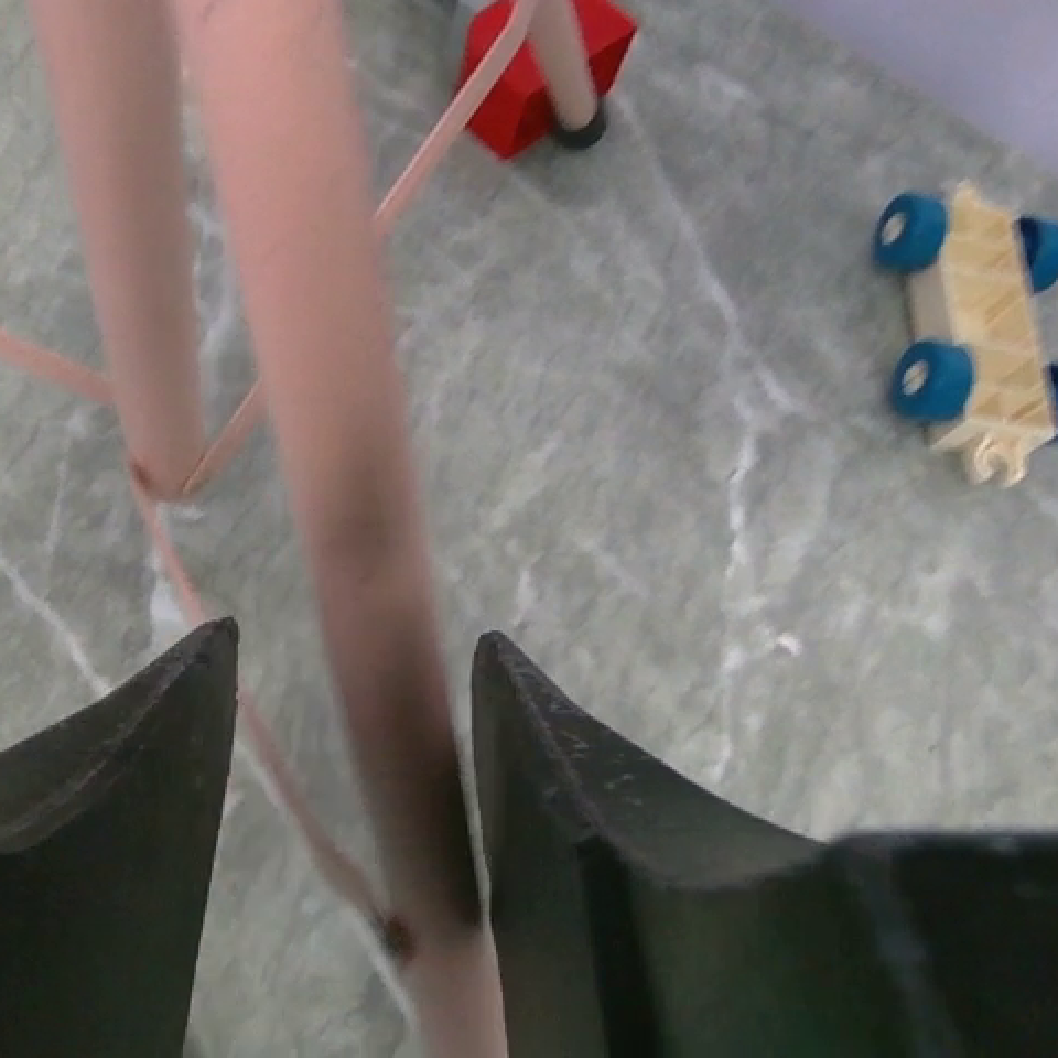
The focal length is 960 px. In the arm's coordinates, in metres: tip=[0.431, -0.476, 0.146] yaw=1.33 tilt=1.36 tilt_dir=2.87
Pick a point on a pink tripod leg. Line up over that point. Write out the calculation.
Pink tripod leg: at (267, 49)
Where the gripper would land: (307, 798)
Error right in the picture ≈ -0.016 m
Error up in the picture ≈ 0.012 m
Picture right, in the arm's axes = (cos(yaw), sin(yaw)) = (cos(1.33), sin(1.33)) = (0.238, 0.971)
Picture up, in the arm's axes = (-sin(yaw), cos(yaw)) = (-0.971, 0.238)
Move = error right × picture right + error up × picture up = -0.016 × (0.238, 0.971) + 0.012 × (-0.971, 0.238) = (-0.015, -0.013) m
Goal = tip + move = (0.431, -0.476) + (-0.015, -0.013) = (0.416, -0.489) m
Length of the move = √((-0.015)² + (-0.013)²) = 0.01985 m
Lined up before moving (within 0.02 m)? 0.01985 < 0.02, so yes
